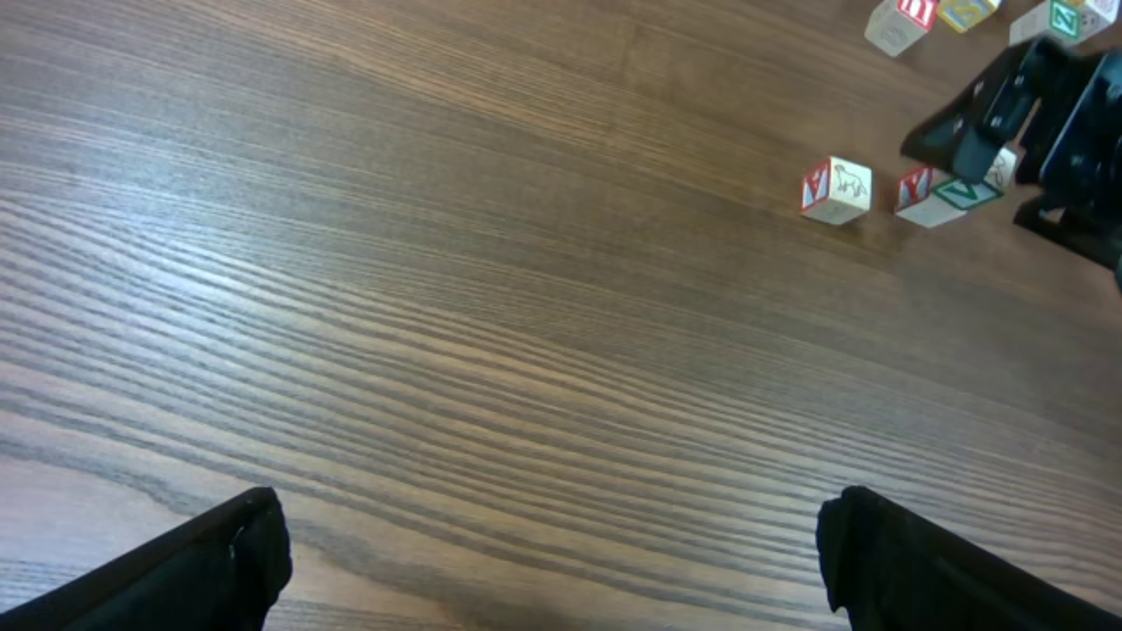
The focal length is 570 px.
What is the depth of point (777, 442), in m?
0.34
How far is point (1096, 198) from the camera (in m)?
0.26
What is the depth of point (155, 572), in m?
0.07
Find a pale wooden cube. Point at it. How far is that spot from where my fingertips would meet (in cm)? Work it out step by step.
Where the fingertips would meet: at (556, 518), depth ≈ 9.5 cm
Pale wooden cube: at (838, 183), depth ≈ 34.7 cm
Ahead = object depth − fingertip depth = 34.7 − 9.5 = 25.2 cm
Right of the fingertips ≈ 17.1 cm
Down from the fingertips ≈ -11.6 cm
Distance = √(ahead² + right² + down²) = √(25.2² + 17.1² + (-11.6)²) = 32.6 cm
